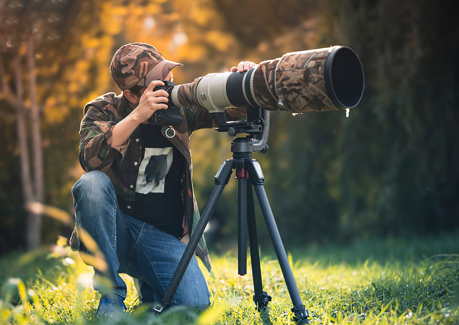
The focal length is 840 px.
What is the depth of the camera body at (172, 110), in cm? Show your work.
Edges: (166, 80), (166, 126)
True span ≈ 15.8 cm
Apparent span = 126 - 80 = 46 px
Distance from the camera = focal length * true span / apparent span = 840 * 15.8 / 46 = 288.5 cm
